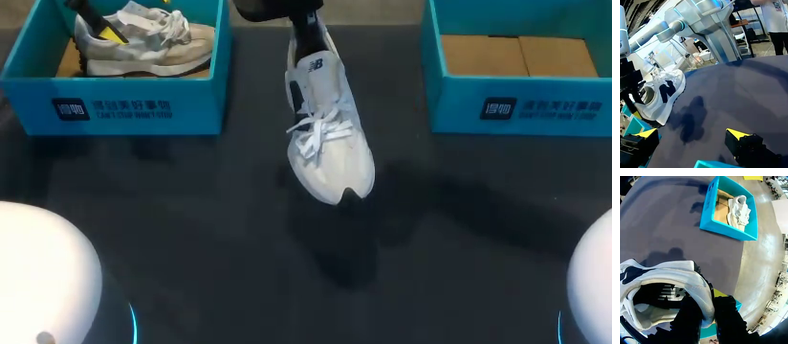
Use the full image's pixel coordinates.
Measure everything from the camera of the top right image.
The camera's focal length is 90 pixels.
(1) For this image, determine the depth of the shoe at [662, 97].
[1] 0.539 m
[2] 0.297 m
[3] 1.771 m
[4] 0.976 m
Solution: 2
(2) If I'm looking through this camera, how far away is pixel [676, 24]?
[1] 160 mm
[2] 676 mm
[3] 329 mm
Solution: 2
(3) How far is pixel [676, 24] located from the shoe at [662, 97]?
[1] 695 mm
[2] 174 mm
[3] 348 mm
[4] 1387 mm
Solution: 1
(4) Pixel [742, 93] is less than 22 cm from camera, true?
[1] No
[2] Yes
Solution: 1
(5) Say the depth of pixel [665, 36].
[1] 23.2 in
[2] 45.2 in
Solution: 1
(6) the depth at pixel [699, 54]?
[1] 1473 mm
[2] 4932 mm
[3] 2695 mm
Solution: 3
